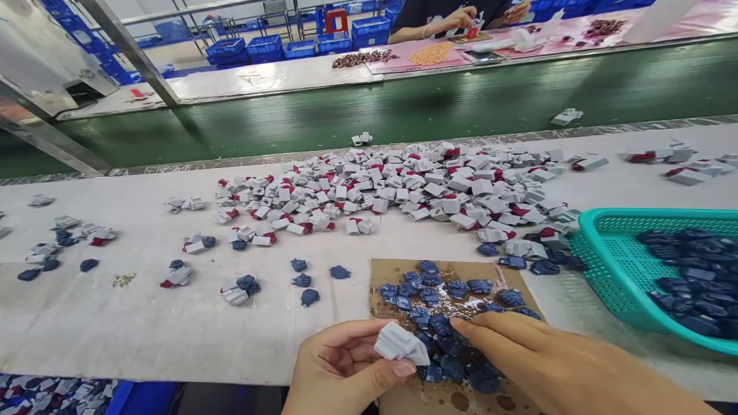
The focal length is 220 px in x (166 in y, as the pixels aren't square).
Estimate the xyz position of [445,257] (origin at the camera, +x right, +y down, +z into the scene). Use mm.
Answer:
(87, 81, 295)

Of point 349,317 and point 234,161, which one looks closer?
point 349,317

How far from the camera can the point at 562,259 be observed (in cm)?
30.0

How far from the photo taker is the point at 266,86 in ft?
2.180

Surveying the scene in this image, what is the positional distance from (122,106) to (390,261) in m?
1.114

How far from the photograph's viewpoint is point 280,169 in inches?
14.73

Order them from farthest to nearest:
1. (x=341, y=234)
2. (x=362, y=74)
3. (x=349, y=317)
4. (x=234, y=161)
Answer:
(x=362, y=74), (x=234, y=161), (x=341, y=234), (x=349, y=317)

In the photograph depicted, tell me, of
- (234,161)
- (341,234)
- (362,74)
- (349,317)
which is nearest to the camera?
(349,317)

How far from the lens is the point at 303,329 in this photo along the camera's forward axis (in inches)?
8.59

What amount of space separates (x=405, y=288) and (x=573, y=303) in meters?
0.166

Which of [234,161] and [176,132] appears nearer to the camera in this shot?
[234,161]

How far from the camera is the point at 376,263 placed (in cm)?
27.8

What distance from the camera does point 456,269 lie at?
28.5 cm

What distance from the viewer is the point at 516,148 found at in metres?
0.423

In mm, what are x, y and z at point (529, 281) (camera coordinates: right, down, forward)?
(166, 107, 288)

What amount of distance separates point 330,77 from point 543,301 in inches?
34.05

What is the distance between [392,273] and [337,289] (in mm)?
69

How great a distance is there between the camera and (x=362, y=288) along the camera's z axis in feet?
0.848

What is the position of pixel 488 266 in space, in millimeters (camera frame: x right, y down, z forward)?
(130, 89, 293)

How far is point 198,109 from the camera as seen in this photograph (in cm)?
375.4

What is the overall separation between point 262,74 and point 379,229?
3.080 ft

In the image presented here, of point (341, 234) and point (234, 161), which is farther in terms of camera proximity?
point (234, 161)

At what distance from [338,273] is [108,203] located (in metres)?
0.461
